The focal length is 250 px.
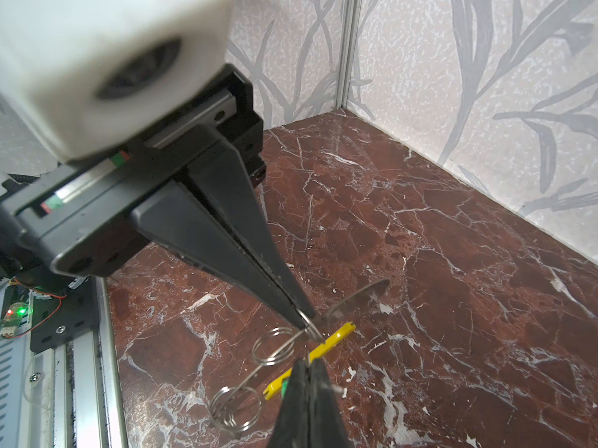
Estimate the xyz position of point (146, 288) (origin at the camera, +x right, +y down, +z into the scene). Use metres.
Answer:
(-0.230, 0.091, 0.388)

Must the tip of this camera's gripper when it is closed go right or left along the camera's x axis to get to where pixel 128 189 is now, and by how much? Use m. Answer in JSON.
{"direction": "left", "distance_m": 0.061}

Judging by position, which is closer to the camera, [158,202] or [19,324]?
[158,202]

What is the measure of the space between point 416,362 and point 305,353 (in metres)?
0.223

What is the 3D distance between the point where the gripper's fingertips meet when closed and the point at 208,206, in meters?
0.069

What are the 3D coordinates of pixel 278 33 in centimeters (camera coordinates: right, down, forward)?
(-5.2, -45.6, 64.9)

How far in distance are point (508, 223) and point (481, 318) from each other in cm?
23.5

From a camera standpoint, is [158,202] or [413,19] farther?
[413,19]

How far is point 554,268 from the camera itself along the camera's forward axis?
1.370 feet

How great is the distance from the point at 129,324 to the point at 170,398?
0.117 meters

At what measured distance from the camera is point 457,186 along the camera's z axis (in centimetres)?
55.9

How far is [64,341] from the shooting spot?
331 millimetres

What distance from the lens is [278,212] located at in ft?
1.639

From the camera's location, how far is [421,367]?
0.317 meters

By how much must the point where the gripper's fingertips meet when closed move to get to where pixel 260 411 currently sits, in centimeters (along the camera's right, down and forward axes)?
(-4.4, 14.4, 18.6)

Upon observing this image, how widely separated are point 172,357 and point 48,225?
0.981ft

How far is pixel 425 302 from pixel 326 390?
0.358m

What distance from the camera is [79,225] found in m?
0.085

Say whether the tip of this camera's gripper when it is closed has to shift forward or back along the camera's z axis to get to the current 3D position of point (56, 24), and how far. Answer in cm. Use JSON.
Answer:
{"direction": "back", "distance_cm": 5.8}

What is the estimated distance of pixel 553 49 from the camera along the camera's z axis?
41.4 centimetres

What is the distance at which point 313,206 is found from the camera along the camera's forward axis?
0.512 meters

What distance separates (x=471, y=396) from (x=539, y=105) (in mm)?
484

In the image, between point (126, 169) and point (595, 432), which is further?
point (595, 432)

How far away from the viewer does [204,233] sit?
0.097 meters

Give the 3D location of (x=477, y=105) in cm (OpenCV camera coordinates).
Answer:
(38.3, -23.9, 53.3)

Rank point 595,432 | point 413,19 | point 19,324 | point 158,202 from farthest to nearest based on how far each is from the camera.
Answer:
point 413,19
point 19,324
point 595,432
point 158,202

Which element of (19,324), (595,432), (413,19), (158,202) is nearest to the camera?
(158,202)
